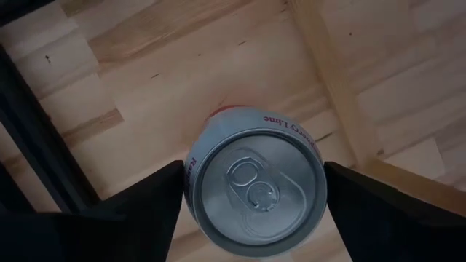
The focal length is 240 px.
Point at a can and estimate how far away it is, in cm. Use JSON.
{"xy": [256, 184], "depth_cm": 9.3}
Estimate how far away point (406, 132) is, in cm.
21.7
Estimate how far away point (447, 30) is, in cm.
20.6
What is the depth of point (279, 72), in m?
0.199
